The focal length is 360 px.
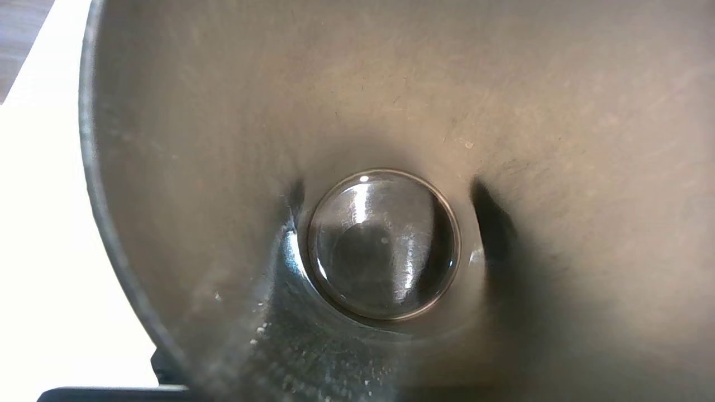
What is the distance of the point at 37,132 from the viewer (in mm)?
158

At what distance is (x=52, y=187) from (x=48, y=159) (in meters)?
0.013

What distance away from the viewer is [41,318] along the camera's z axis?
0.137 metres

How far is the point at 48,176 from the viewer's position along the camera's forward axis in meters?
0.152

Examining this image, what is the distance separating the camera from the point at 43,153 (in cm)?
15.5

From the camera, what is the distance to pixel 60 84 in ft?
0.537

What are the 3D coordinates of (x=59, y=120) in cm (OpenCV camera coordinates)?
(-13.1, -3.8, 15.9)

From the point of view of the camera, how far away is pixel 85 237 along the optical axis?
145 millimetres

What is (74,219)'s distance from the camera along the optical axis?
147mm

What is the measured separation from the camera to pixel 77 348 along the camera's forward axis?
13.4 cm

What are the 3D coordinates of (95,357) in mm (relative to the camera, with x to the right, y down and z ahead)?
(-96, 56, 133)

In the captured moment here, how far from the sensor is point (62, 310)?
0.452 ft

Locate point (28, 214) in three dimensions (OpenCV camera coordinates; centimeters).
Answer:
(-13.4, 0.3, 14.8)
